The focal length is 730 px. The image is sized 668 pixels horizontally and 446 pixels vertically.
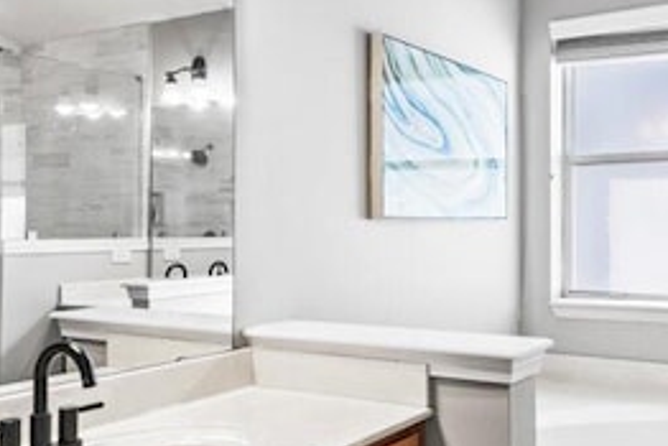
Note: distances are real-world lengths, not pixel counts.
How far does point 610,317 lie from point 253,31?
199cm

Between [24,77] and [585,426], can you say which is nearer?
[24,77]

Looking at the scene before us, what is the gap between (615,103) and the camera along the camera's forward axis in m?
3.20

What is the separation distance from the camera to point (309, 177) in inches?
89.0

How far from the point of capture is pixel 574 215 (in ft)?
10.8

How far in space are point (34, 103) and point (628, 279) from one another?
98.0 inches

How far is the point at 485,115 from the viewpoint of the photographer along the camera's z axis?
9.96ft

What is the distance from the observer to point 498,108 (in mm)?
3136

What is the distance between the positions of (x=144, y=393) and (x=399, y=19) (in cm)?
152

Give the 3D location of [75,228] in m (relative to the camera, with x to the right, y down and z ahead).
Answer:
(-0.54, 0.01, 1.77)

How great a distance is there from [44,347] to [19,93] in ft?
1.71

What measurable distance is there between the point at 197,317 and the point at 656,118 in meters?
2.23

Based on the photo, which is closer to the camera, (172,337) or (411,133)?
(172,337)

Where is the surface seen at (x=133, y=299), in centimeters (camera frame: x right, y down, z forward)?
(-44, 18, 187)

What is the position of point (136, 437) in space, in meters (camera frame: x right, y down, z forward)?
(-0.38, 0.44, 1.64)

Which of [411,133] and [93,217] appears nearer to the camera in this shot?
[93,217]

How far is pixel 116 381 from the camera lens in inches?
70.1

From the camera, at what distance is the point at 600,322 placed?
313 cm

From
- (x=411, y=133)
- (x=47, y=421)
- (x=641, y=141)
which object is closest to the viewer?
(x=47, y=421)

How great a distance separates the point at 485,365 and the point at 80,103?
1057 millimetres

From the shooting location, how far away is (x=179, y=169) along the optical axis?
1964 mm

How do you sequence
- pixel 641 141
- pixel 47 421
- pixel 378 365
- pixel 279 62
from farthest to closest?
pixel 641 141 > pixel 279 62 > pixel 378 365 > pixel 47 421

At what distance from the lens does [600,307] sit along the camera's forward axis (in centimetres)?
312
